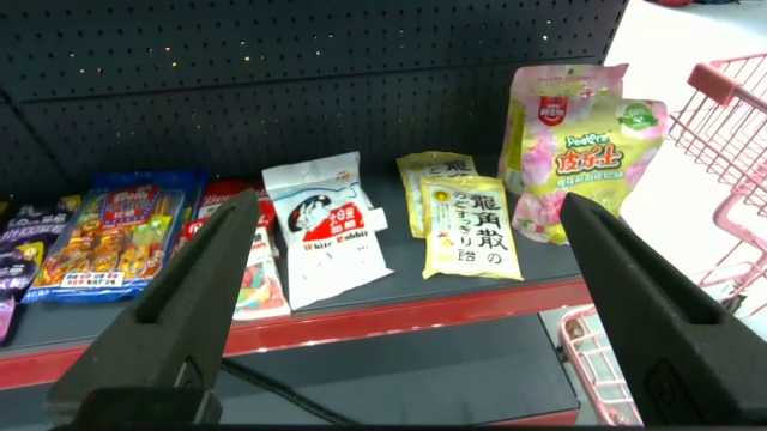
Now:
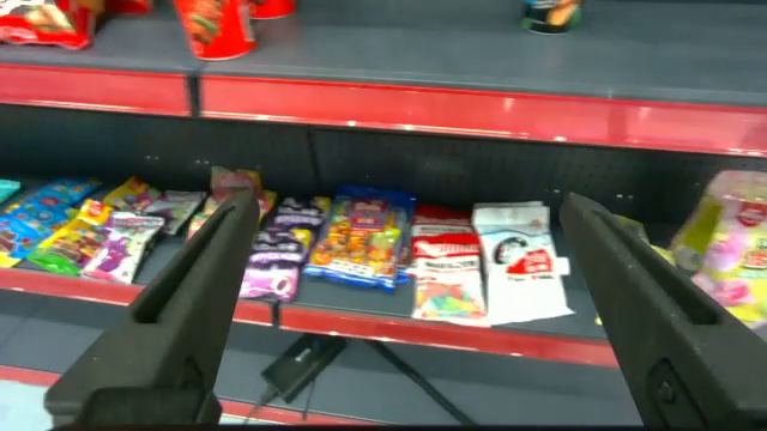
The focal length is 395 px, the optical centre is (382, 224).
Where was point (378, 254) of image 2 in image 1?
[135, 253]
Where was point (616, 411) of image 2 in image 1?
[500, 368]
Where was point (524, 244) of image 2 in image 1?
[327, 202]
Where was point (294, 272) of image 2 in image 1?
[10, 304]
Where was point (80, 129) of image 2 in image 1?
out of view
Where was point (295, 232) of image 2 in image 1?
[24, 249]
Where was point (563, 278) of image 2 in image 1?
[378, 233]
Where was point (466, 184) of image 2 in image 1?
[260, 146]
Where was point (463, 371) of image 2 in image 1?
[329, 370]
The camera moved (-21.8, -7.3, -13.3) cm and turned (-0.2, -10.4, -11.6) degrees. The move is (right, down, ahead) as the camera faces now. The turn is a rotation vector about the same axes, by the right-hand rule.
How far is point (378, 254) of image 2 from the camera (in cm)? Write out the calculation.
In image 1: (135, 253)
Lens distortion: small
Without the rotation = (135, 253) rotated by (0.2, 10.4, 11.6) degrees = (225, 210)
Parallax in x = 225 - 378 = -153 px
Pixels from centre = 225 - 382 = -157 px
Depth = (focal length * move right - pixels from centre * move ahead) / parallax = (395 * (-21.8) - (-157) * (-13.3)) / (-153) = (-8611 - 2088.1) / (-153) = -10699.1 / (-153) = 69.9 cm
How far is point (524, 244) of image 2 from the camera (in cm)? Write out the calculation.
In image 1: (327, 202)
Lens distortion: small
Without the rotation = (327, 202) rotated by (0.2, 10.4, 11.6) degrees = (404, 197)
Parallax in x = 404 - 524 = -120 px
Pixels from centre = 404 - 382 = 22 px
Depth = (focal length * move right - pixels from centre * move ahead) / parallax = (395 * (-21.8) - 22 * (-13.3)) / (-120) = (-8611 - (-292.6)) / (-120) = -8318.4 / (-120) = 69.3 cm
